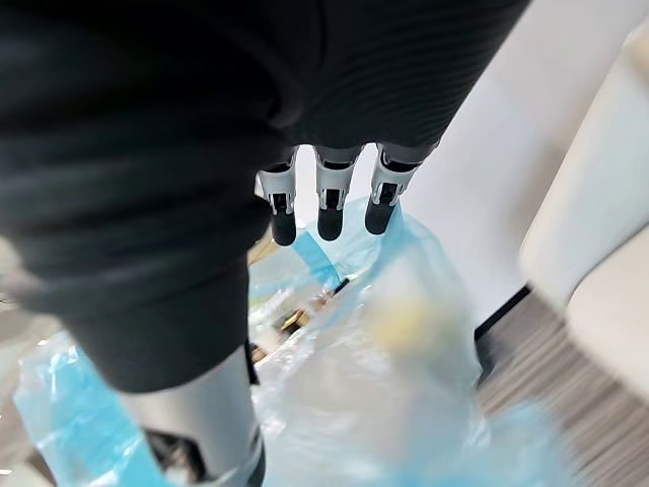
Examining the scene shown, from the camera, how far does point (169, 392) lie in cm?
6.1

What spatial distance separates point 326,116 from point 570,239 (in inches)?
33.73

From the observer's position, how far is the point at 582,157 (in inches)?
25.92

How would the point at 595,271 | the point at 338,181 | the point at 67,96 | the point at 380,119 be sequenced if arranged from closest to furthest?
the point at 67,96
the point at 380,119
the point at 338,181
the point at 595,271

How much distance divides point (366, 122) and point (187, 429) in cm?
7.5

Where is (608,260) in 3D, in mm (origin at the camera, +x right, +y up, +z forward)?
(577, -8, 594)

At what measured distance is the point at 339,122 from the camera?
0.215ft

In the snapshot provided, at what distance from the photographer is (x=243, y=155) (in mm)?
57

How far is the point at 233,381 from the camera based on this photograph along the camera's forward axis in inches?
2.68

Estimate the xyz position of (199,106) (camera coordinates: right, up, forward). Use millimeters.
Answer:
(-18, 23, 48)

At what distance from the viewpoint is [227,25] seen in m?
0.04

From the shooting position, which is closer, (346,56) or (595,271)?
(346,56)

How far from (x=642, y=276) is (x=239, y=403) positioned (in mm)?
717

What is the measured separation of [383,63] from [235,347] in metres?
0.06

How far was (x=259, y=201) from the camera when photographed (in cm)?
6.1

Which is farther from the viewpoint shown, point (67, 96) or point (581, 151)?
point (581, 151)

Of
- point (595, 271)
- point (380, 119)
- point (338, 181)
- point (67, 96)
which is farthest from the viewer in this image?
point (595, 271)

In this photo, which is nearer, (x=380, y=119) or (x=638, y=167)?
(x=380, y=119)

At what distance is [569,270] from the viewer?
68.6 centimetres

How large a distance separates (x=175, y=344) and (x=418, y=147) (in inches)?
3.02

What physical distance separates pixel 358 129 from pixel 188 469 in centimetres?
8.0

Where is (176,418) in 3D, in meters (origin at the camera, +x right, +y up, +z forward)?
(-0.028, -0.033, 0.063)

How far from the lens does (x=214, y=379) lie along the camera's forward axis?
0.214 feet
